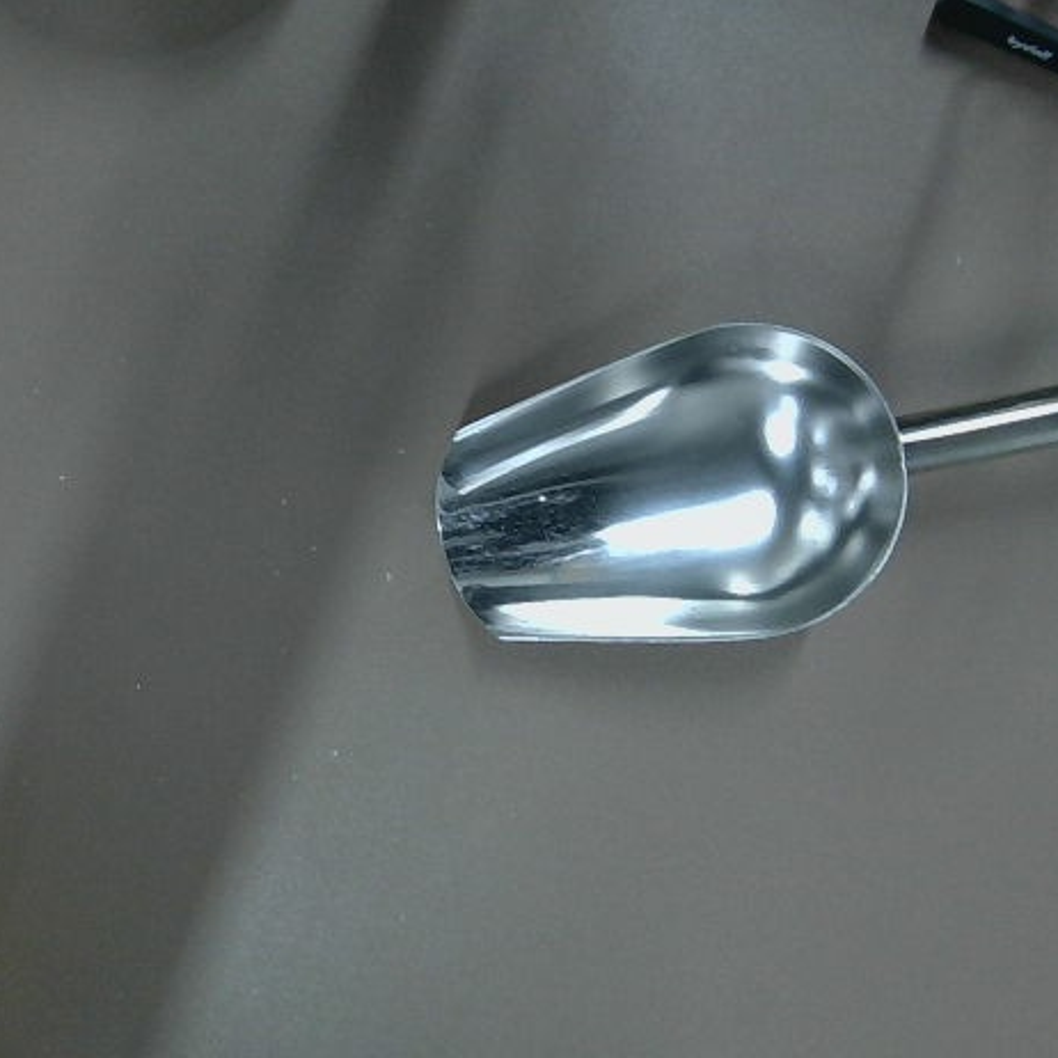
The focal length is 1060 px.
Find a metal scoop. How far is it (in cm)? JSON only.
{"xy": [706, 486], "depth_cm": 34.2}
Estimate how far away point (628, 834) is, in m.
0.367
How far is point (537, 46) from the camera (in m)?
0.361
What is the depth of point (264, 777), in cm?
36.4
